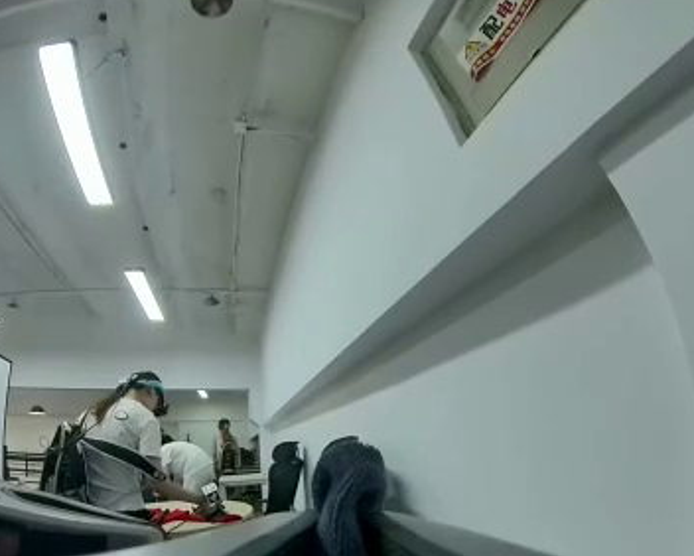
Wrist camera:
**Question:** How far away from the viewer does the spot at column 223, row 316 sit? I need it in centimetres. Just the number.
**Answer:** 432.8

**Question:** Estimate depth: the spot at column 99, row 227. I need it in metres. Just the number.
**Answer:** 2.646

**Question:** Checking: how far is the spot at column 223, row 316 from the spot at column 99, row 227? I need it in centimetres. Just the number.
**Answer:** 216.0

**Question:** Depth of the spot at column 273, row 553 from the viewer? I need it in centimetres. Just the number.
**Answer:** 5.3

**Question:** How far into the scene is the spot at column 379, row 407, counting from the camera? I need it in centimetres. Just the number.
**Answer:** 114.1

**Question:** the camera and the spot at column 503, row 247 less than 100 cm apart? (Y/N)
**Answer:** Y

